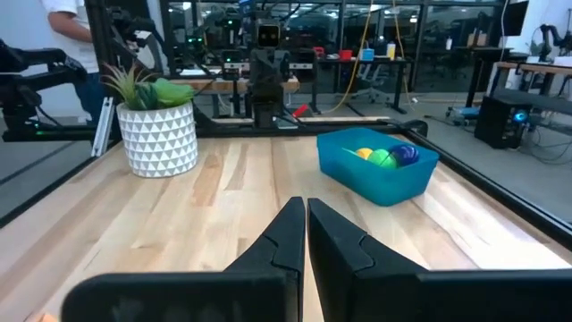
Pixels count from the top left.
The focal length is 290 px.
Can you measure the spot at 425,110 to the spot at 497,96?
A. 2.3 feet
B. 1.2 feet
C. 9.7 feet
D. 4.8 feet
D.
For this image, determine the depth of the spot at 381,178.
A. 1.4 feet
B. 2.5 feet
A.
how far is it the spot at 381,178 to the spot at 422,231
0.3 feet.
Distance of the spot at 422,231 from the lens?
A. 0.5 feet
B. 2.1 feet
C. 1.3 feet
D. 0.8 feet
C.
